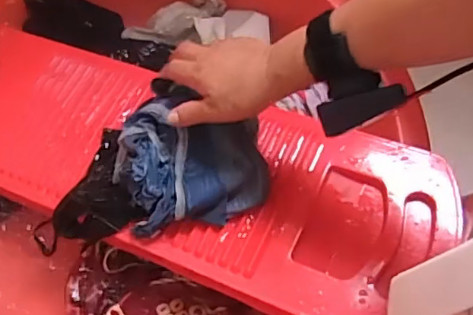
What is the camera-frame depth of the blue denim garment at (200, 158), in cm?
55.6
